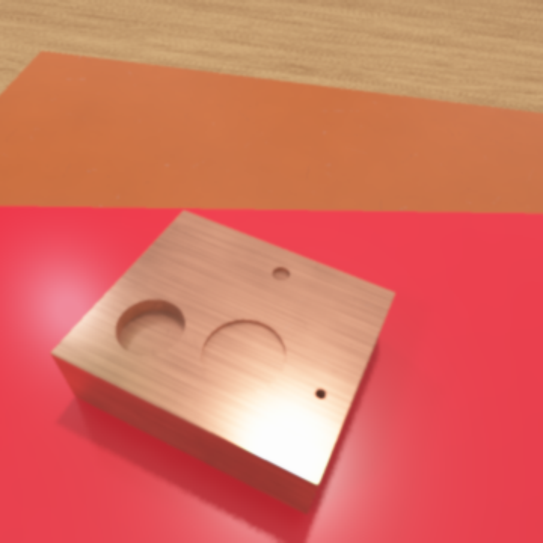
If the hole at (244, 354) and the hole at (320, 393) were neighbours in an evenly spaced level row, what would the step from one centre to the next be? 5 cm
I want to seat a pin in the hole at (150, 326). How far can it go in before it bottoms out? 1 cm
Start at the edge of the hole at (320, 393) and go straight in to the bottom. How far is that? 1 cm
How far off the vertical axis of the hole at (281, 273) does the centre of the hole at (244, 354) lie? 6 cm
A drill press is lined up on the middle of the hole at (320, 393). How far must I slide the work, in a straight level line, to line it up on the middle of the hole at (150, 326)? 10 cm
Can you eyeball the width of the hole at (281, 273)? 1 cm
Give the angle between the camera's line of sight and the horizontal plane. 49°
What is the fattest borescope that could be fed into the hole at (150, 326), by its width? 4 cm
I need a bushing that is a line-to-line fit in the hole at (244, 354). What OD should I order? 5 cm
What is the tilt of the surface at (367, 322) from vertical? 90°
